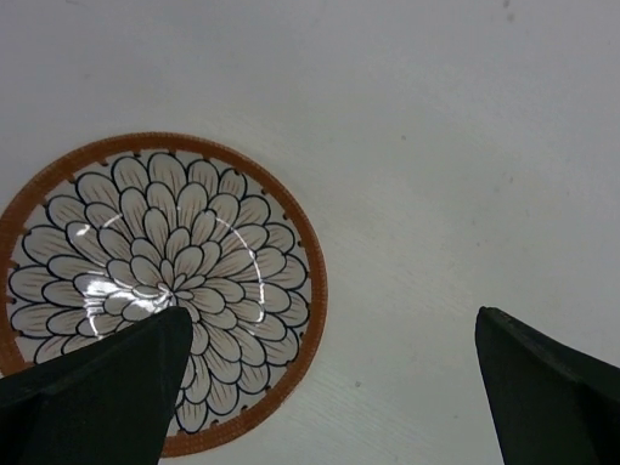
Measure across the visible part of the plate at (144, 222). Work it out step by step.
Physical span ≈ 20.4 cm
Opposite edges: (9, 206), (310, 360)
Apparent span = √((310 - 9)² + (360 - 206)²) = 338 px
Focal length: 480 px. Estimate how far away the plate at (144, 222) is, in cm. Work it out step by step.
Depth = focal length × physical span / apparent span = 480 × 20.4 / 338 = 29.0 cm
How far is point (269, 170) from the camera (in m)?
0.326
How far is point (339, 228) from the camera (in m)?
0.339
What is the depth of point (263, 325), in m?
0.320
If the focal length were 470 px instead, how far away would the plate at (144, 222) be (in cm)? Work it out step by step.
Depth = focal length × physical span / apparent span = 470 × 20.4 / 338 = 28.4 cm
